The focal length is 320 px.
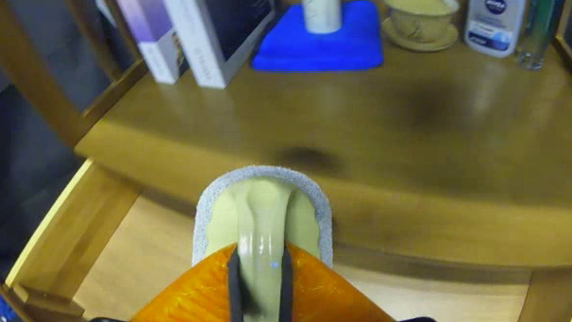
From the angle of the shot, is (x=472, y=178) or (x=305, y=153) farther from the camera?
(x=305, y=153)

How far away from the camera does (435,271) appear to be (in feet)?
0.896

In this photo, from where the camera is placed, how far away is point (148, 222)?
0.350 meters

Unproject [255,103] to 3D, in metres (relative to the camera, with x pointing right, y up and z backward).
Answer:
(-0.029, 0.062, -0.294)

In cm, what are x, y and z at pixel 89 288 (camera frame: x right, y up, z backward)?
(-22.3, -18.1, -29.3)

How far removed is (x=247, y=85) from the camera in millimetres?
315

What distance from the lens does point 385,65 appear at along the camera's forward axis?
0.299 m

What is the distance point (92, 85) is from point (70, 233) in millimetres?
632

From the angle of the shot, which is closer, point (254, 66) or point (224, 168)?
point (224, 168)

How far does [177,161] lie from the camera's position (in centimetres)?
26.4

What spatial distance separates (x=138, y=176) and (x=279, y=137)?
129 millimetres

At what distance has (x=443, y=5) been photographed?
0.829 ft

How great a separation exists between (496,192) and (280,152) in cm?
17.0

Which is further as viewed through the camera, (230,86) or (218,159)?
(230,86)

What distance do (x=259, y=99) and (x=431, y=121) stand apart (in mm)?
160

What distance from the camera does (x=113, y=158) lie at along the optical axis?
277mm

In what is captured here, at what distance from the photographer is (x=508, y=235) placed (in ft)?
0.557

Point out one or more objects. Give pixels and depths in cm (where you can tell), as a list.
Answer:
- scrubbing brush [262,225]
- countertop [377,146]: 24.0 cm
- lidded cup [419,13]: 25.3 cm
- open drawer [124,264]: 31.6 cm
- blue cloth [318,42]: 30.1 cm
